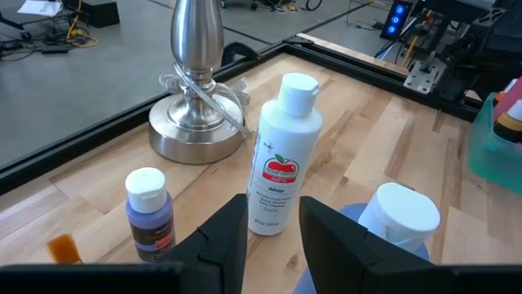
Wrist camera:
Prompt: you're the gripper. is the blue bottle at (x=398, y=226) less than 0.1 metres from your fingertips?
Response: Yep.

